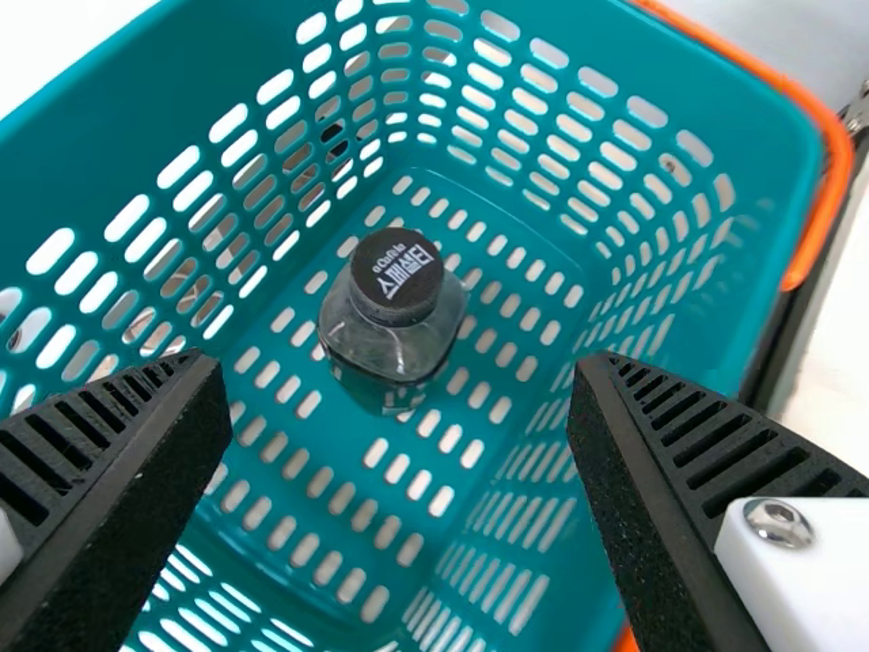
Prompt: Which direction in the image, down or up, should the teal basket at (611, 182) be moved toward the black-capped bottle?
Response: Down.

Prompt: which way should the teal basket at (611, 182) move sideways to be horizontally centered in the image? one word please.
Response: Left.

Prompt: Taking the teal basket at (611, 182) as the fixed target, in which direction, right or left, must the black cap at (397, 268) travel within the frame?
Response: Right.

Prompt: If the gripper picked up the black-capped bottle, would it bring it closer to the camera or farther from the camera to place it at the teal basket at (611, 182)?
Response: Farther.

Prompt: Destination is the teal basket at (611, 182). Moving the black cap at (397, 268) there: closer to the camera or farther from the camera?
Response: Farther.

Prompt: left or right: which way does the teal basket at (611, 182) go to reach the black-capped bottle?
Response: Left.

